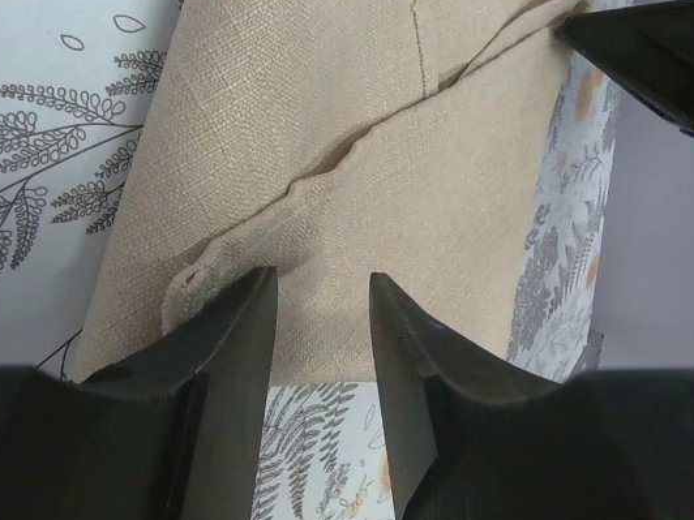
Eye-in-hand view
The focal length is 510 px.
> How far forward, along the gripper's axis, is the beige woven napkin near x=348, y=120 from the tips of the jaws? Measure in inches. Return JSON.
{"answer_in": 1.8}
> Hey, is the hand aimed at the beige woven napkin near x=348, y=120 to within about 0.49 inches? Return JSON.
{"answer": false}
